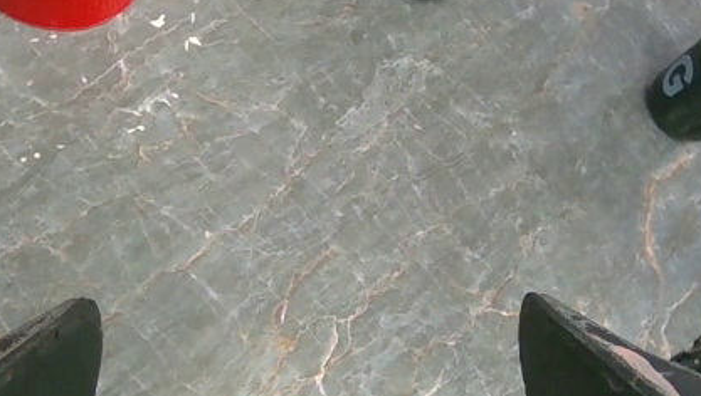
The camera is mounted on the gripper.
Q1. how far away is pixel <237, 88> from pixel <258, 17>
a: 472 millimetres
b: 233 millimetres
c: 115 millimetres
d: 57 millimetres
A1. d: 57 millimetres

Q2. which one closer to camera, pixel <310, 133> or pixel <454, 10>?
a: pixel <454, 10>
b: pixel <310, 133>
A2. b: pixel <310, 133>

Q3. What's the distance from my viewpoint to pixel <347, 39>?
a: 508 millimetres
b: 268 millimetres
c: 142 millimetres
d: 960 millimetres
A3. a: 508 millimetres

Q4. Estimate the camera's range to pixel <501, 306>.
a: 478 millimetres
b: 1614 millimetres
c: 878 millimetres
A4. a: 478 millimetres

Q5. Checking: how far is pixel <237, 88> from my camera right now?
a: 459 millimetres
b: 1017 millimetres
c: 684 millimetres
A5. a: 459 millimetres

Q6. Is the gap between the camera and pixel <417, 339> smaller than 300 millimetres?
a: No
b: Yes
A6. a: No

